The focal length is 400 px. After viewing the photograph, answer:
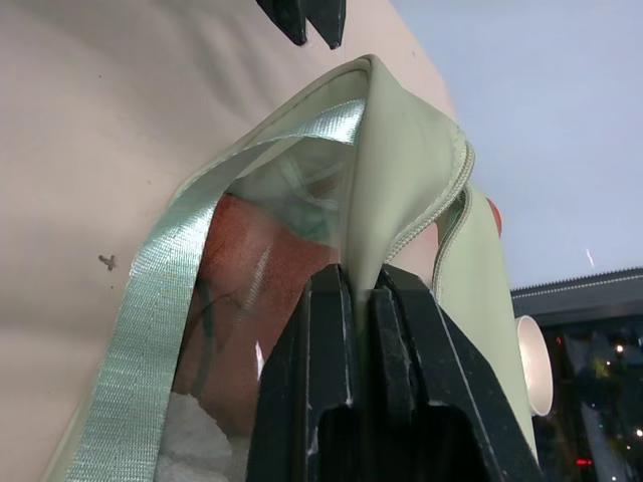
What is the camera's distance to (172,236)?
0.559ft

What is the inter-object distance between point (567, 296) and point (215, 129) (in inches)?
30.42

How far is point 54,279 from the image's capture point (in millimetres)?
163

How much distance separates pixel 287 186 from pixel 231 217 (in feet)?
0.101

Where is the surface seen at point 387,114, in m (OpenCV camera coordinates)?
(0.018, -0.033, 0.105)

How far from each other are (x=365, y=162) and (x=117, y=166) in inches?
6.15

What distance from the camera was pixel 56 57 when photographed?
7.55 inches

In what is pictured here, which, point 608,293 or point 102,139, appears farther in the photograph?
point 608,293

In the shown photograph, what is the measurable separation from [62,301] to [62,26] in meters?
0.139

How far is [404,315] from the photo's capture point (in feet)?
0.230

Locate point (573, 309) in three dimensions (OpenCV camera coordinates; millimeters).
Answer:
(496, 138, 768)

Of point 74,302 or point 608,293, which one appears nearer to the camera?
point 74,302

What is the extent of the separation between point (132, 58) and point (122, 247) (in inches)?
4.55

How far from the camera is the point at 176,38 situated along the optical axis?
0.843 ft

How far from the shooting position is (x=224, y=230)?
16.5 centimetres

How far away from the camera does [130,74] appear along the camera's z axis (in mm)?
222

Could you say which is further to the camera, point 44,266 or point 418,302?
point 44,266

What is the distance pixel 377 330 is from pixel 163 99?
0.219 meters

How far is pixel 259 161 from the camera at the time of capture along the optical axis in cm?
14.7

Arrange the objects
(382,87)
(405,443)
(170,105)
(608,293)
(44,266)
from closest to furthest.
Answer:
(405,443) < (382,87) < (44,266) < (170,105) < (608,293)

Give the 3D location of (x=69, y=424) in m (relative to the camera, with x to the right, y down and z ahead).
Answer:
(-0.091, 0.068, 0.145)

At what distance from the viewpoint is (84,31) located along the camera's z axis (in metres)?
0.207

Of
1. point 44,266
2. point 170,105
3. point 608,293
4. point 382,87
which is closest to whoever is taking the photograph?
point 382,87
